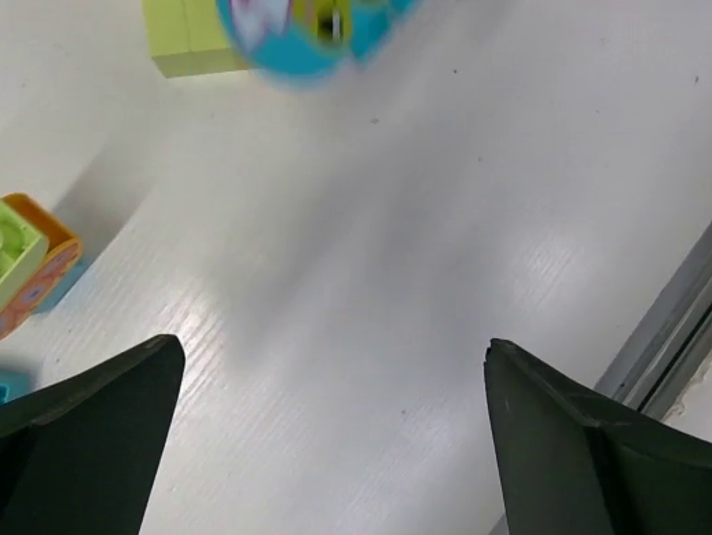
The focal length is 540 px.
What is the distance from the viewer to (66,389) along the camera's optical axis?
102 mm

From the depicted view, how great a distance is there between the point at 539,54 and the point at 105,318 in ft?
0.91

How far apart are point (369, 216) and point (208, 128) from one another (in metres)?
0.10

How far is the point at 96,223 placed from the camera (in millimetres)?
278

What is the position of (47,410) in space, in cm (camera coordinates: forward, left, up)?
(9.1, 5.3, -2.5)

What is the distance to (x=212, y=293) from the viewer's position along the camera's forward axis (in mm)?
286

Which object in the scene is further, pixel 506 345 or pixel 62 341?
pixel 62 341

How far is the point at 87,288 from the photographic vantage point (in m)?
0.28

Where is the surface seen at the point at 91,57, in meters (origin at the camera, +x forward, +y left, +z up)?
(0.278, 0.136, 0.108)

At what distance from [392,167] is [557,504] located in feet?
0.75

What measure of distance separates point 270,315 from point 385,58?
0.501ft

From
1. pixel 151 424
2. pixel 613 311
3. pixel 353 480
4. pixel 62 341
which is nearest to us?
pixel 151 424

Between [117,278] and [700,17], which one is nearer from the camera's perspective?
[117,278]

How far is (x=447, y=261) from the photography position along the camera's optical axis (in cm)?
30.3

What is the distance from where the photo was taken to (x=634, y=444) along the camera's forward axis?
0.247ft

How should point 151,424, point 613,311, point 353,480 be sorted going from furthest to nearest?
point 613,311 → point 353,480 → point 151,424

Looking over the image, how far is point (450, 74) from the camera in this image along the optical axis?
30.3cm

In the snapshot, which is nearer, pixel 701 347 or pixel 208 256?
pixel 208 256

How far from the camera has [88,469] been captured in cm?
9.7

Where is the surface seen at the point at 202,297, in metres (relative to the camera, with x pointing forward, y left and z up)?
(0.285, 0.082, -0.016)

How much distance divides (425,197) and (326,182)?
5.5 centimetres

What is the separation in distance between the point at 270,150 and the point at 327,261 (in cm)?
6.7

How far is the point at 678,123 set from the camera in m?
0.32
